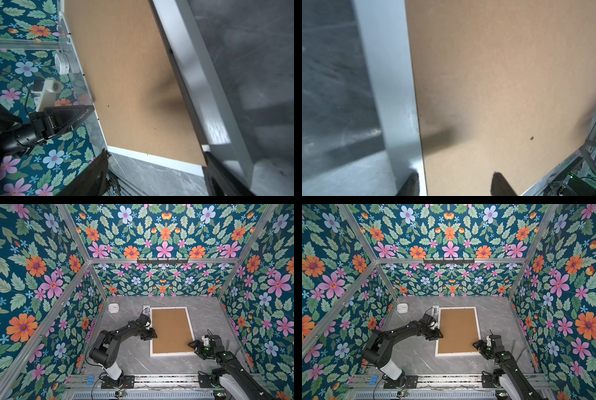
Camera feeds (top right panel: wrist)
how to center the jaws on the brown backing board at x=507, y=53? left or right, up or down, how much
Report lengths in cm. 3.9 cm to the right, then 6.4 cm up
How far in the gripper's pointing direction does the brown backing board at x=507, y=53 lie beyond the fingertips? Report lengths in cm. 5.3 cm
